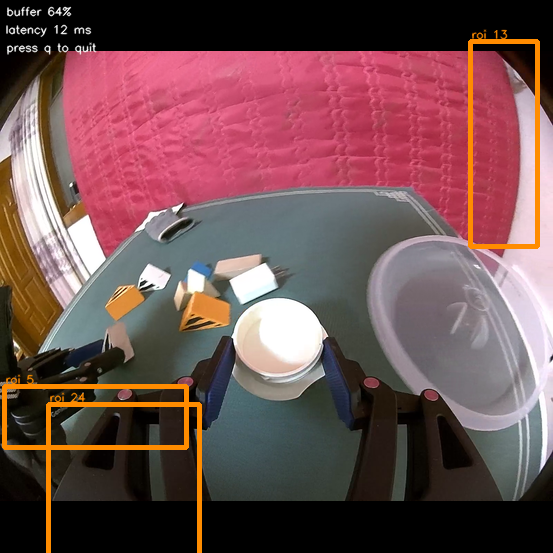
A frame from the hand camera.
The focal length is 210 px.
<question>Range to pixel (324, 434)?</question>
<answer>11.9 cm</answer>
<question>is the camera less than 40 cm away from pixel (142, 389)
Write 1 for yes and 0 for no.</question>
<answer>1</answer>
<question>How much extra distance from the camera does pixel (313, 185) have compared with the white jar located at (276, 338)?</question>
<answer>38.1 cm</answer>
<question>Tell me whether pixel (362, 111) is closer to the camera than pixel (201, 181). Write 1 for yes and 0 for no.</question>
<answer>1</answer>
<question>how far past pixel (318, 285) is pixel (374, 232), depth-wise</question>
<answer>6.3 cm</answer>
